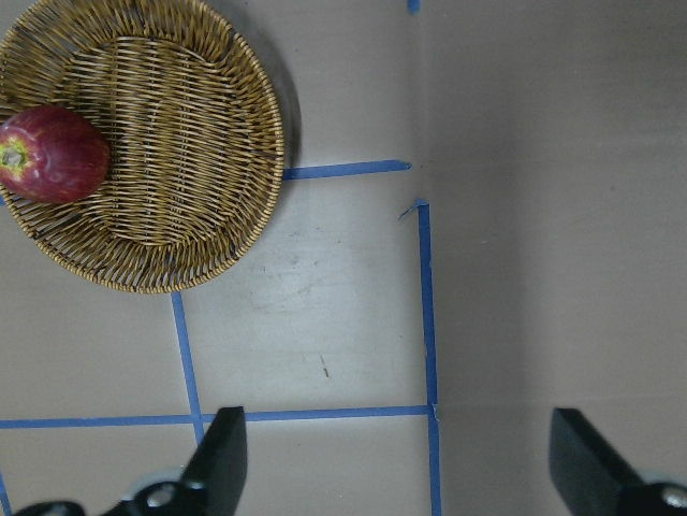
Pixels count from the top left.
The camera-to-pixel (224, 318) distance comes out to 48 centimetres.
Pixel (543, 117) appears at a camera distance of 41 centimetres.
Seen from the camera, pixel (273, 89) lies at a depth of 39 centimetres.
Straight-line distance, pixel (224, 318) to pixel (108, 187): 16 centimetres.
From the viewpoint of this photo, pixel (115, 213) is 45 centimetres away.
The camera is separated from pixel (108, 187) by 45 centimetres.
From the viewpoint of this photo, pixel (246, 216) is 43 centimetres away.
